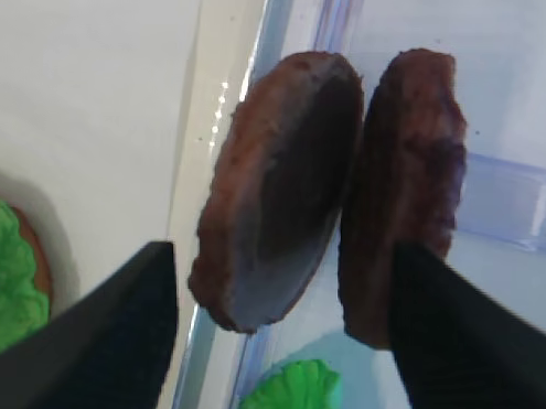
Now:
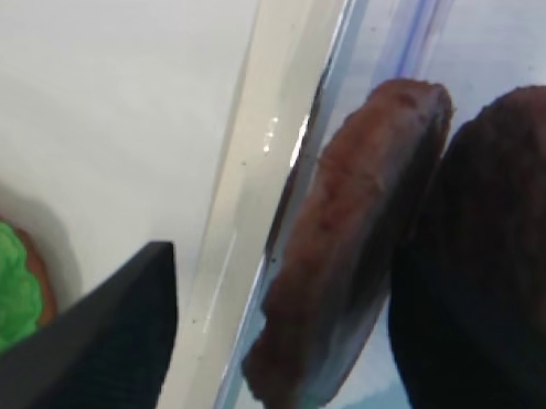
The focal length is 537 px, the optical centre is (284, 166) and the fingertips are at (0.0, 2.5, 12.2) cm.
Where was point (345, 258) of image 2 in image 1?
[251, 183]
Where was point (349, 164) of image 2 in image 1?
[251, 114]
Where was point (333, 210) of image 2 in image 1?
[239, 148]
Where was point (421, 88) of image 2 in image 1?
[319, 56]
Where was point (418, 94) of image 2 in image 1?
[314, 60]
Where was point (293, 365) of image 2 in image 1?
[221, 270]
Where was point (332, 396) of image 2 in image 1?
[279, 318]
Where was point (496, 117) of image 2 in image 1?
[388, 77]
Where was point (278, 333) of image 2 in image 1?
[208, 247]
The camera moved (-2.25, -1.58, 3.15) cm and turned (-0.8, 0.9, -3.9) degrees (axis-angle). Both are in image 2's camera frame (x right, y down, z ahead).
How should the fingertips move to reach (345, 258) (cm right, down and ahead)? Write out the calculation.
Match in image 1: (251, 183)
Lens distortion: small
Without the rotation = (251, 183) rotated by (0.8, -0.9, 3.9) degrees = (242, 173)
Shift in x = 242 - 345 = -103 px
Pixels from centre = 242 - 284 = -42 px
Depth = (focal length · move right - pixels from centre · move ahead) / shift = (537 · (-2.25) - (-42) · 3.15) / (-103) = (-1208.25 - (-132.3)) / (-103) = -1075.95 / (-103) = 10.4 cm
Right of the camera = (x - centre x) · depth / focal length = (345 - 284) · 10.4 / 537 = 1.2 cm
Down from the camera = (y - centre y) · depth / focal length = (258 - 166) · 10.4 / 537 = 1.8 cm
From the fingertips = (right, down, depth) - fingertips = (1.2, 1.8, 10.4) - (0.0, 2.5, 12.2) = (1.2, -0.7, -1.8) cm
Is that point where the fingertips would close? maybe
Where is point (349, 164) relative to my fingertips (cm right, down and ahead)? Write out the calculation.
Match in image 1: (251, 114)
Lens distortion: small
Without the rotation = (251, 114) rotated by (0.8, -0.9, 3.9) degrees = (246, 104)
Shift in x = 246 - 349 = -103 px
Pixels from centre = 246 - 284 = -38 px
Depth = (focal length · move right - pixels from centre · move ahead) / shift = (537 · (-2.25) - (-38) · 3.15) / (-103) = (-1208.25 - (-119.7)) / (-103) = -1088.55 / (-103) = 10.6 cm
Right of the camera = (x - centre x) · depth / focal length = (349 - 284) · 10.6 / 537 = 1.3 cm
Down from the camera = (y - centre y) · depth / focal length = (164 - 166) · 10.6 / 537 = 0.0 cm
From the fingertips = (right, down, depth) - fingertips = (1.3, 0.0, 10.6) - (0.0, 2.5, 12.2) = (1.3, -2.5, -1.6) cm
Is that point where the fingertips would close? no
